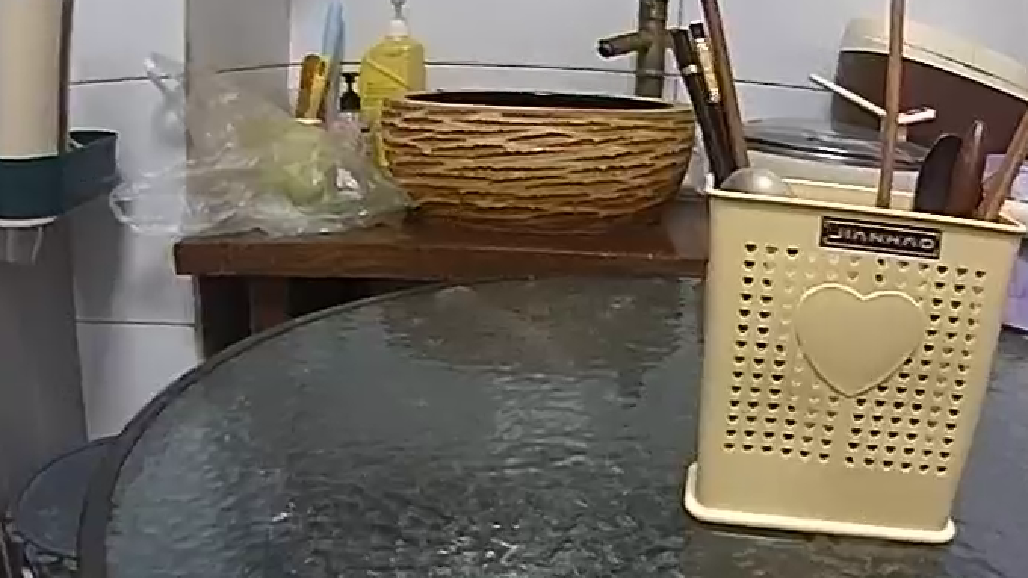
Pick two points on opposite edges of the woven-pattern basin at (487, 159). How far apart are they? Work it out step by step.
Actual span ≈ 14.7 cm
Edges: (537, 93), (537, 226)
Span in pixels = 226 − 93 = 133 px
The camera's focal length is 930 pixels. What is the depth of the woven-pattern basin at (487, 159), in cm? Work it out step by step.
Depth = focal length × actual span / span in pixels = 930 × 14.7 / 133 = 102.8 cm
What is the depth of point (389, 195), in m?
1.032
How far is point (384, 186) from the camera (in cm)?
102.9
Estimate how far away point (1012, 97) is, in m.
1.096
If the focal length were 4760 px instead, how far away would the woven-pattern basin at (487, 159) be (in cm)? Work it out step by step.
Depth = focal length × actual span / span in pixels = 4760 × 14.7 / 133 = 526.1 cm
